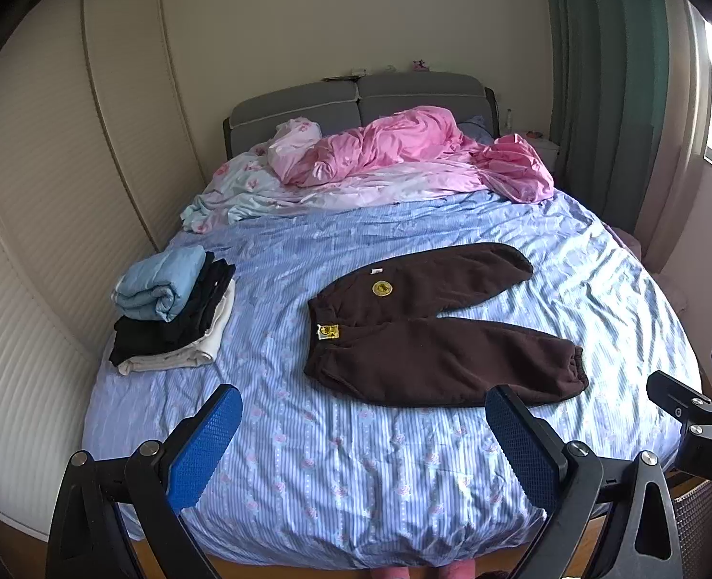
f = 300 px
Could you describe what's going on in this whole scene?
A bedroom is seen from the foot of a bed with a blue striped cover, where dark brown trousers are laid out flat beside a stack of folded items. A rumpled pink and floral quilt is bunched up near the grey headboard, and curtains hang on the right. Black gripper arms with blue pads reach in from the bottom of the view.
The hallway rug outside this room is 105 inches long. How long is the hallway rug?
105 inches
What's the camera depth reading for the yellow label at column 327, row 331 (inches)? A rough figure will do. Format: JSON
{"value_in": 22}
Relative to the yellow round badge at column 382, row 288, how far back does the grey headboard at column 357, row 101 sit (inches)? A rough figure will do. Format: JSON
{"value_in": 41}
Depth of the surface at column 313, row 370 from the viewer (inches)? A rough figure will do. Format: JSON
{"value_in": 20}
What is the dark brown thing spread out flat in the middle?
A pair of trousers
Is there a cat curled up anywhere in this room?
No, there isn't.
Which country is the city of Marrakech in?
Marrakech is in Morocco.
